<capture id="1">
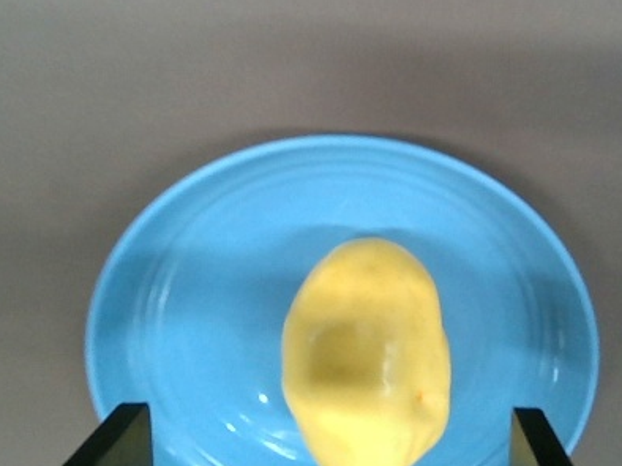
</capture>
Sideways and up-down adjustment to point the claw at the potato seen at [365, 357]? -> right 0.7 centimeters, up 0.4 centimeters
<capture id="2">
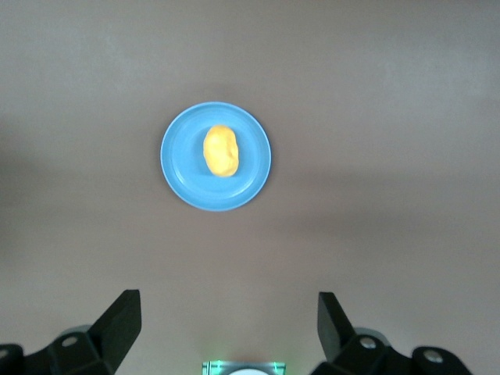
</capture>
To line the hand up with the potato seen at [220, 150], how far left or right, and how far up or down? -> left 3.8 centimeters, up 8.3 centimeters
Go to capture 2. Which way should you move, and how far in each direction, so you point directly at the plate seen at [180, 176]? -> left 12.0 centimeters, up 3.6 centimeters
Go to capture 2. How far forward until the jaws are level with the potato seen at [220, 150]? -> 35.3 centimeters
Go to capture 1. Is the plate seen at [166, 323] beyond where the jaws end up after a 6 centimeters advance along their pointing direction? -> yes
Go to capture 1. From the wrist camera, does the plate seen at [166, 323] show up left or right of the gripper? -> left
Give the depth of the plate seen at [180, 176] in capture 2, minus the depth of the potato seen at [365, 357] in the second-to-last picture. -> 36.5 centimeters
